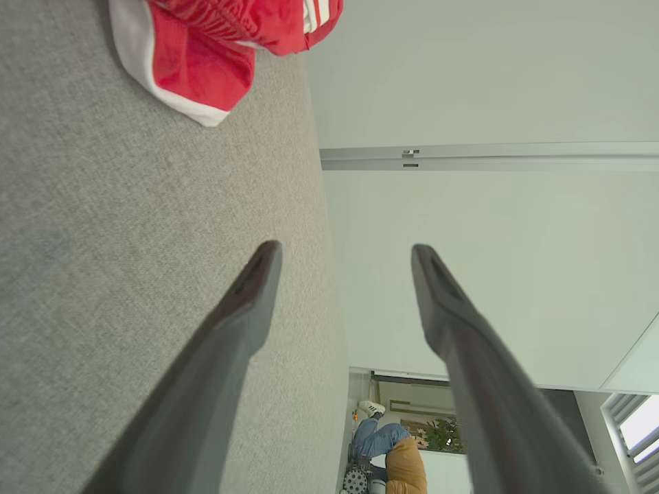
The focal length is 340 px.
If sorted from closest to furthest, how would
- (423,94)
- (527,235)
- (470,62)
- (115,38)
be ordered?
(115,38)
(470,62)
(423,94)
(527,235)

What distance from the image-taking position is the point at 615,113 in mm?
586

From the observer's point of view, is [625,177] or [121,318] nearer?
[121,318]

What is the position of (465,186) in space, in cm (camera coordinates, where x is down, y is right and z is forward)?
(-14.0, 31.4, 75.7)

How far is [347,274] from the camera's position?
1024mm

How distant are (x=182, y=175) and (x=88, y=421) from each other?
0.325 ft

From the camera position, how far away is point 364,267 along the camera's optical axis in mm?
993

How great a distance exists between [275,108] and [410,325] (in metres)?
1.016

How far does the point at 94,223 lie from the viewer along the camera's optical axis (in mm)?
111

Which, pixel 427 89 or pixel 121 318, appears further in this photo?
pixel 427 89

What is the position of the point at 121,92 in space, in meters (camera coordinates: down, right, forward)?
(-0.053, -0.072, 0.113)

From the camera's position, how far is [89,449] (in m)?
0.119

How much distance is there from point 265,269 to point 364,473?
3.108 metres

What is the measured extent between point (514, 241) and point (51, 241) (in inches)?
36.05

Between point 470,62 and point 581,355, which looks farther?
point 581,355

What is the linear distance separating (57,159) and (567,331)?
4.112ft

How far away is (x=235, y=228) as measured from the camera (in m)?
0.187

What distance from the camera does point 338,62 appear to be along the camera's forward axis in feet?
2.047

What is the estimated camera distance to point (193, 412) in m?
0.060

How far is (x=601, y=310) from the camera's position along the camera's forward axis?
3.034 ft

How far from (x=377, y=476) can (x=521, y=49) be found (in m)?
2.948

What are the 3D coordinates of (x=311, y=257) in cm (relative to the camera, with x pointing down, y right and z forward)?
(1.0, -1.7, 32.6)

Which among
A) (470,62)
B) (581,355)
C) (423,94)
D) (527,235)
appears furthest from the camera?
(581,355)
